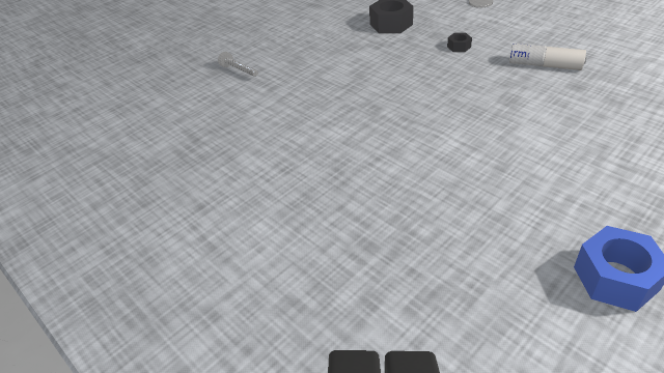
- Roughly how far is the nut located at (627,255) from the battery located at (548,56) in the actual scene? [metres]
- Close to 0.180 m.
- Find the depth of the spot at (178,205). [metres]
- I'd estimate 0.308 m.
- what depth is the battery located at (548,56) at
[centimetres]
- 37.6 cm.
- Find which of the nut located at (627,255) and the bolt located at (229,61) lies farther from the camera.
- I'd go with the bolt.
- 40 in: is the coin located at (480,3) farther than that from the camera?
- No.
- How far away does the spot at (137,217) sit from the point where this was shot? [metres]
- Roughly 0.303 m.
